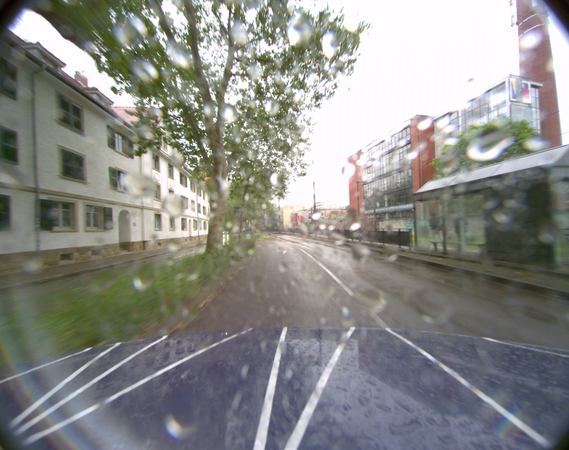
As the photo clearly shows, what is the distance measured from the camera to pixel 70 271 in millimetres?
9342

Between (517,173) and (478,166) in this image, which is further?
(478,166)

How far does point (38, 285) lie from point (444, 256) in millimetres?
15053

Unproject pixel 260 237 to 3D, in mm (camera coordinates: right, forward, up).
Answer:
(-4471, 35058, -1807)

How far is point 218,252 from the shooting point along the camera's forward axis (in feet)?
26.5

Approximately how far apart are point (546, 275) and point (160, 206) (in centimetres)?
2466

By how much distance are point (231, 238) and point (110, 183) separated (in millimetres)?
11318

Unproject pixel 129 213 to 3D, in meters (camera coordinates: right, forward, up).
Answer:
(-12.38, 15.80, 1.11)

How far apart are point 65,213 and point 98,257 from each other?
313 centimetres

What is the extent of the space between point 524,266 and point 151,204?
23301 mm

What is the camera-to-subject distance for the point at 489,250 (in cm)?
616

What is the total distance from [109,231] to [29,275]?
5.46m

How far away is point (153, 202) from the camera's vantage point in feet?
61.8

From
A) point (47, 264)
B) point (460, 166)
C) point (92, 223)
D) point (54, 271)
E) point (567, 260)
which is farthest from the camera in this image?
point (460, 166)

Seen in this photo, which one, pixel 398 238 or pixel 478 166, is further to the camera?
pixel 478 166

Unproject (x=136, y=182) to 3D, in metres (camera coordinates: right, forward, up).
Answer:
(-12.57, 16.85, 3.79)

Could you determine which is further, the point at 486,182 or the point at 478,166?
the point at 478,166

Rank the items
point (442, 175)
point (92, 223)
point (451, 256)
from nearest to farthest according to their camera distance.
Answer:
point (451, 256)
point (92, 223)
point (442, 175)

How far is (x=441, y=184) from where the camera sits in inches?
326

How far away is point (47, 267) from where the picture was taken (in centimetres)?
999

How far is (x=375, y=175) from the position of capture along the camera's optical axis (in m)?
39.5

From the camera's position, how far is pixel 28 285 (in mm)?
7055

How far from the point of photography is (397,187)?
34286mm
